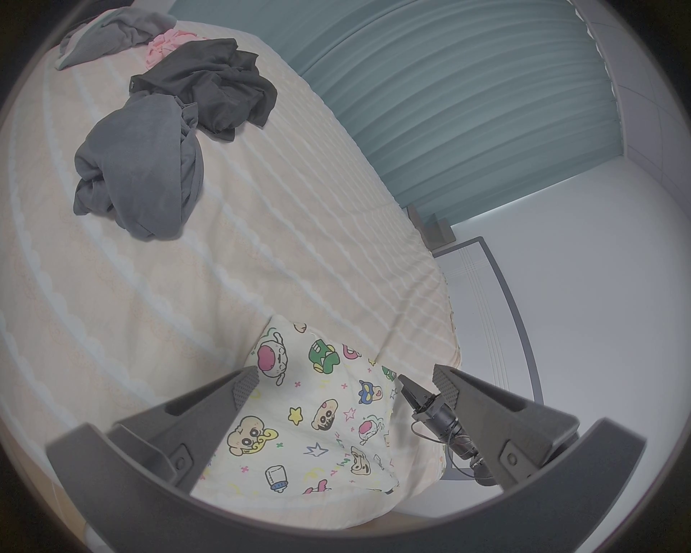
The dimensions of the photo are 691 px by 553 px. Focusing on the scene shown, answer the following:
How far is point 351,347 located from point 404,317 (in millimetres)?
288

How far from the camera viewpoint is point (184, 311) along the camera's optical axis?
0.507ft

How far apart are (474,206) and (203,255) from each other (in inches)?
74.38

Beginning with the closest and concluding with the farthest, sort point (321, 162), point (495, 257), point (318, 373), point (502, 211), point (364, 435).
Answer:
point (318, 373), point (364, 435), point (321, 162), point (495, 257), point (502, 211)

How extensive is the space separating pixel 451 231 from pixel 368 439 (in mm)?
1597

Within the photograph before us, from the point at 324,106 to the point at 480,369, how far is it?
5.136 ft

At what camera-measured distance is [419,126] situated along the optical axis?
1.027m

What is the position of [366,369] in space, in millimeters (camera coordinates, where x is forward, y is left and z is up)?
(292, -36, -155)

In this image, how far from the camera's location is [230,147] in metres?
0.259

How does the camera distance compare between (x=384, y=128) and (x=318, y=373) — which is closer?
(x=318, y=373)

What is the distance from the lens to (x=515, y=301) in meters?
0.824

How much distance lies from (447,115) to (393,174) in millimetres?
595

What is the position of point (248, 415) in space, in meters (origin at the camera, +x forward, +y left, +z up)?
(0.141, 0.093, -0.134)

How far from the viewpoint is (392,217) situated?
0.904 meters

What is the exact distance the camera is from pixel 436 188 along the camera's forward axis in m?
1.360

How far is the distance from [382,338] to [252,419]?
349mm

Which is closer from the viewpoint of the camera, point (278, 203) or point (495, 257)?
point (278, 203)

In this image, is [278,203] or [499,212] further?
[499,212]

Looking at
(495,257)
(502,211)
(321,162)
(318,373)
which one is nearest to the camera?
(318,373)

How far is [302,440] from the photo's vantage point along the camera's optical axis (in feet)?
0.550

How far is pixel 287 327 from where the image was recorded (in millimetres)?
212

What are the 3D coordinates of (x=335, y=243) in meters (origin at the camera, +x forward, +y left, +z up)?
(0.419, 0.022, 0.076)

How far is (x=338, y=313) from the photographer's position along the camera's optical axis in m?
0.346
